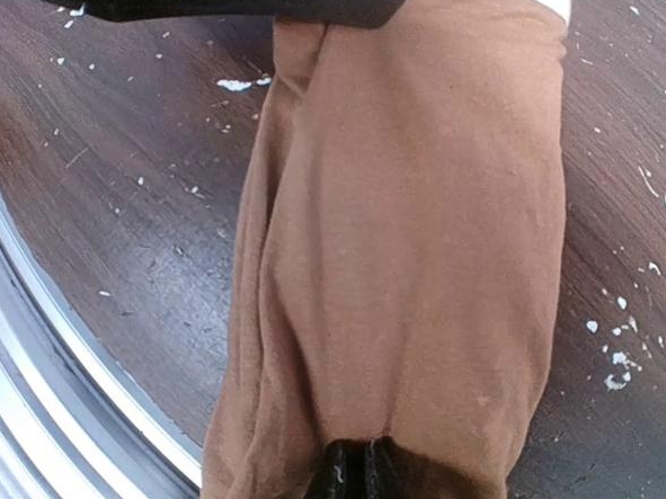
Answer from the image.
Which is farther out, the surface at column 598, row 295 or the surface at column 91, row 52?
surface at column 91, row 52

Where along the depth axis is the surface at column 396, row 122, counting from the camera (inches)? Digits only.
3.7

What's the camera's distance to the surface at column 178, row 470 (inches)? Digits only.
4.2

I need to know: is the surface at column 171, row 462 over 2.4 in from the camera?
yes

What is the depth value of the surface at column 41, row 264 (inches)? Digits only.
4.5

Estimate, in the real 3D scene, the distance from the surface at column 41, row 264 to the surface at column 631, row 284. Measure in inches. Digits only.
7.9

